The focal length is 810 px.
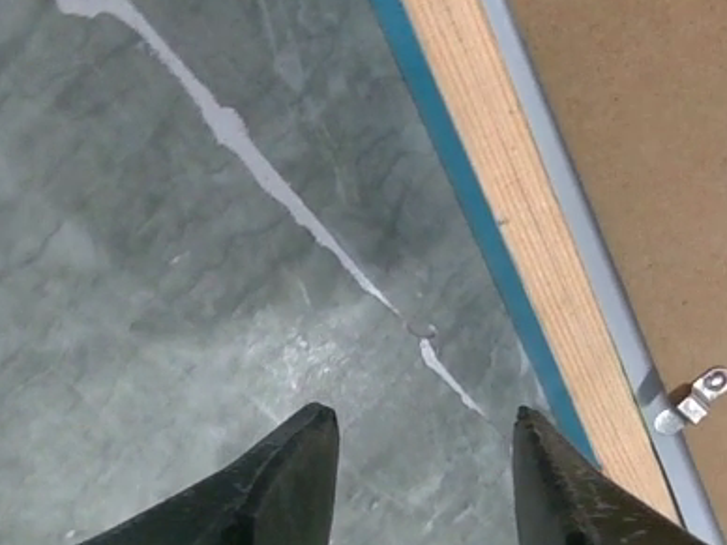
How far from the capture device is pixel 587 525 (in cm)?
8.5

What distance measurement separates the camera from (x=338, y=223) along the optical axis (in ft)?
0.576

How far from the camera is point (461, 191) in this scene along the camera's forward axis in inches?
6.93

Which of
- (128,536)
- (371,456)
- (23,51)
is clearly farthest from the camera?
(371,456)

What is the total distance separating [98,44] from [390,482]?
116 mm

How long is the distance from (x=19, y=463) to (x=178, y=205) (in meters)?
0.063

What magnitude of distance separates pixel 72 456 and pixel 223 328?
1.63 inches

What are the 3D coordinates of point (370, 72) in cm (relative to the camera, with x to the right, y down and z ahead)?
(0.2, -4.0, 16.8)

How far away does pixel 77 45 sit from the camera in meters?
0.153

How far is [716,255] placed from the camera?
0.186 metres

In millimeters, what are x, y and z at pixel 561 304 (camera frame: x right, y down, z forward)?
(45, 7, 178)

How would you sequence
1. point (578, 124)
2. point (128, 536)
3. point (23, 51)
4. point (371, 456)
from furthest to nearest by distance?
point (371, 456)
point (578, 124)
point (23, 51)
point (128, 536)

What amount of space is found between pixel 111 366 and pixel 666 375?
0.429ft

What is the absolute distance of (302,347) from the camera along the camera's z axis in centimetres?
18.2

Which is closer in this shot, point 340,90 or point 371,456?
point 340,90

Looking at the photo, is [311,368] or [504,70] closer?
[504,70]

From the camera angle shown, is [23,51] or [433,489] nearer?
[23,51]

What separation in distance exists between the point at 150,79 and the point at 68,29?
16mm

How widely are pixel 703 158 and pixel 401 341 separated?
81 millimetres

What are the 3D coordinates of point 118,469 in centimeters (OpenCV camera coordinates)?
(-5.2, 4.3, 17.9)

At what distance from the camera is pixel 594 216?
18.2cm

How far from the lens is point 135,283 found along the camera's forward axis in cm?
16.8

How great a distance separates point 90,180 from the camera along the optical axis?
160 millimetres
